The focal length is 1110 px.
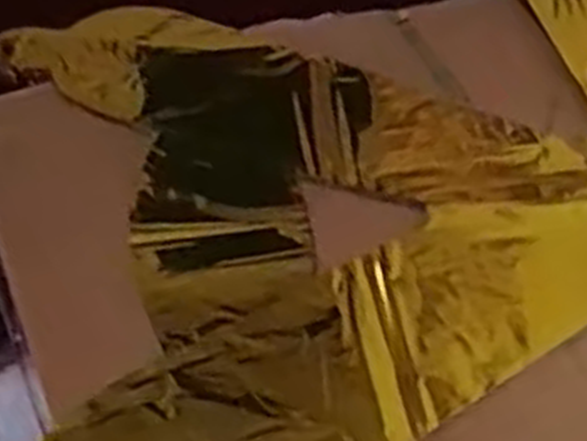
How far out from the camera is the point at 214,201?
633mm

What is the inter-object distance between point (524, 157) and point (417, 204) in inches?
3.04

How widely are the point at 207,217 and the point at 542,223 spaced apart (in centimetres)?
18.7

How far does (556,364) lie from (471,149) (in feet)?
0.480

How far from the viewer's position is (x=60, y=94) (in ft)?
2.237

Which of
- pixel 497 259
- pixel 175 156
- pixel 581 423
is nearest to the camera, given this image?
pixel 581 423

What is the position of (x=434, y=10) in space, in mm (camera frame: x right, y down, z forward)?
(100, -148, 780)

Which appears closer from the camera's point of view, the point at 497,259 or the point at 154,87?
the point at 497,259

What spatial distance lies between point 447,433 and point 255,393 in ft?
0.305

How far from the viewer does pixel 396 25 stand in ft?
2.491

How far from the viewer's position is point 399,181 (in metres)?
0.634

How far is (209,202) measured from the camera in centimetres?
63.1

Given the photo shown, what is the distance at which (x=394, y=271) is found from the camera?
591mm

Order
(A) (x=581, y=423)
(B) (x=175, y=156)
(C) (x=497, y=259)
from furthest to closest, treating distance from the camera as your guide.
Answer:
(B) (x=175, y=156) > (C) (x=497, y=259) > (A) (x=581, y=423)

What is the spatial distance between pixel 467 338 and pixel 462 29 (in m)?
0.275

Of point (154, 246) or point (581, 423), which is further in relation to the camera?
point (154, 246)

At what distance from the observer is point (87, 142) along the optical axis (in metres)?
0.674

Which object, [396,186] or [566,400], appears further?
[396,186]

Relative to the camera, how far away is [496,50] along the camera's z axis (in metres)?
0.744

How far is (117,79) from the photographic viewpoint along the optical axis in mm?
698

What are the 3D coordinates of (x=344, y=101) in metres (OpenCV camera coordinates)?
(0.032, -0.075, 0.700)

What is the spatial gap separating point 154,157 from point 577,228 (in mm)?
248

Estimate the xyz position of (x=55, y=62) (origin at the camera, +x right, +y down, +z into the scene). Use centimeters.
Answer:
(-14.8, -9.9, 70.0)
